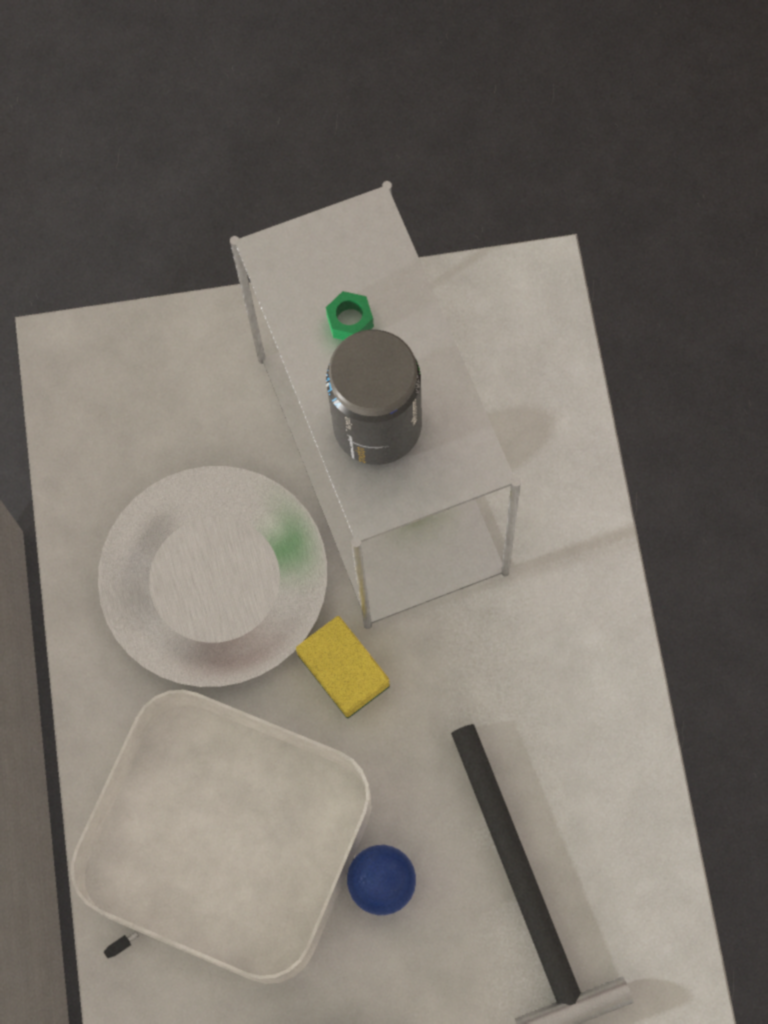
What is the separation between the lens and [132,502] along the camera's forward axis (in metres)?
1.944

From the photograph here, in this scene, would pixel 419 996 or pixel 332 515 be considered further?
pixel 332 515

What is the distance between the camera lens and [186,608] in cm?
192.5

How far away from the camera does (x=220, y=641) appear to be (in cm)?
191.3

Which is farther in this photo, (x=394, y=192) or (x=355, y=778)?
(x=394, y=192)

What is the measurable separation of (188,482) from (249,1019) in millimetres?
544

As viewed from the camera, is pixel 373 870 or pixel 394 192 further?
pixel 394 192

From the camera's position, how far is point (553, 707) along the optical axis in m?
1.887

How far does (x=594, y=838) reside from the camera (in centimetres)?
184.5

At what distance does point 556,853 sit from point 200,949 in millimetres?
359

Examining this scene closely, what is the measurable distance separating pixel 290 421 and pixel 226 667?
0.901ft

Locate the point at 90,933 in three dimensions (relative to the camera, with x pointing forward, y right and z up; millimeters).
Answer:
(1830, -286, -410)

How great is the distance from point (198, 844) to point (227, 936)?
0.094 meters

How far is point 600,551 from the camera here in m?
1.936

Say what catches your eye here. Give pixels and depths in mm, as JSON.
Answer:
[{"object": "ball", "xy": [381, 880], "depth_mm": 1772}, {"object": "hammer", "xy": [533, 901], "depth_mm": 1803}]

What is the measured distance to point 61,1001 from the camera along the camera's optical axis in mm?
2489

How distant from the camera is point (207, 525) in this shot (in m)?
1.952

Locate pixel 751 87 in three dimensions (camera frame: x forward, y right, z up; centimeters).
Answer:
(292.9, 57.3, 66.1)
